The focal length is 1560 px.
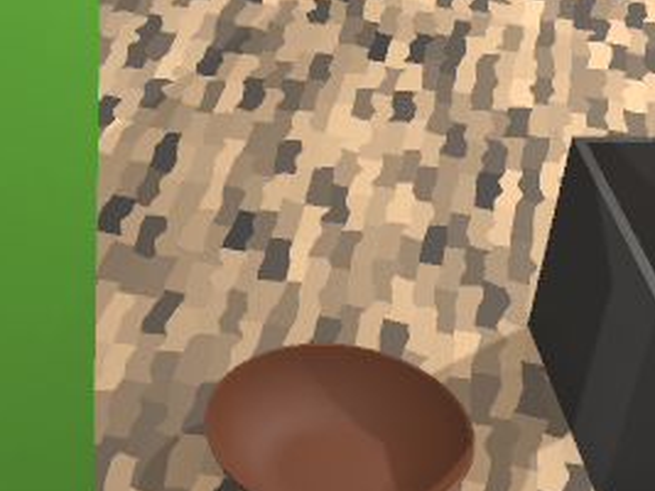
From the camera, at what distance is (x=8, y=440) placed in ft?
2.75

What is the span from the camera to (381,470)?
3.550ft

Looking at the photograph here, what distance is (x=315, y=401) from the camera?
1.12 metres

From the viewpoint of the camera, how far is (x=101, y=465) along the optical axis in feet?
3.48
